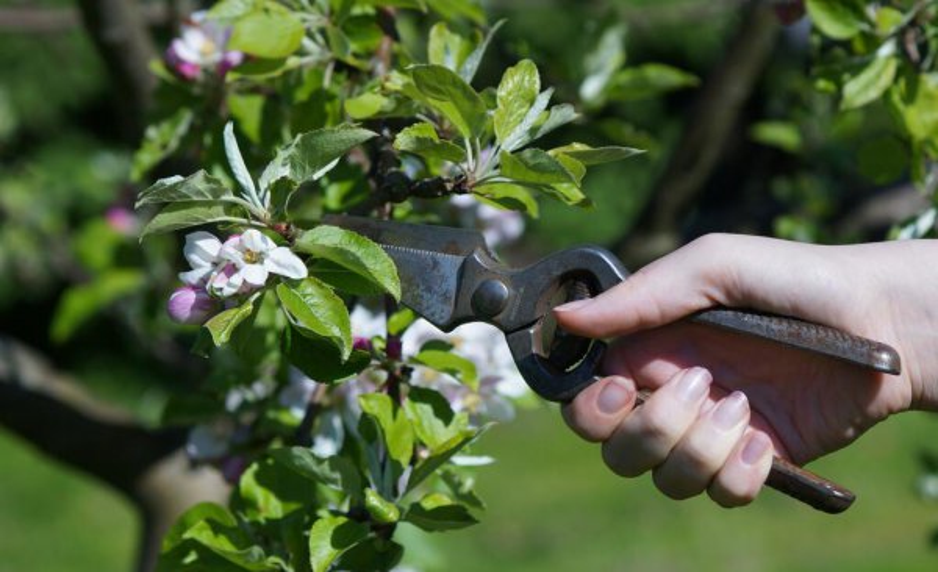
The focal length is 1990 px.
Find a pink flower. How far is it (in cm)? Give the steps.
Location: (202, 49)
Opposite edges: (166, 50), (243, 53)
Apparent size = √((243 - 166)² + (53 - 50)²) = 77 px
True size ≈ 3.2 cm
Depth = focal length × true size / apparent size = 1990 × 3.2 / 77 = 82.7 cm
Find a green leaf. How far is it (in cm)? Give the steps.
Location: (313, 153)
Opposite edges: (260, 180), (372, 132)
Apparent size = √((372 - 260)² + (180 - 132)²) = 122 px
True size ≈ 4.0 cm
Depth = focal length × true size / apparent size = 1990 × 4.0 / 122 = 65.2 cm
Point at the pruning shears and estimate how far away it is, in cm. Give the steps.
Location: (563, 357)
Opposite edges: (324, 221), (896, 371)
Apparent size = √((896 - 324)² + (371 - 221)²) = 591 px
True size ≈ 21.2 cm
Depth = focal length × true size / apparent size = 1990 × 21.2 / 591 = 71.4 cm
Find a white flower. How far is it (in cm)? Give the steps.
Location: (257, 261)
Opposite edges: (224, 260), (300, 260)
Apparent size = 300 - 224 = 76 px
True size ≈ 2.5 cm
Depth = focal length × true size / apparent size = 1990 × 2.5 / 76 = 65.5 cm
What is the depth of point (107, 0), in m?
1.01
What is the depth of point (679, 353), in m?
0.76
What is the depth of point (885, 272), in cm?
75.1
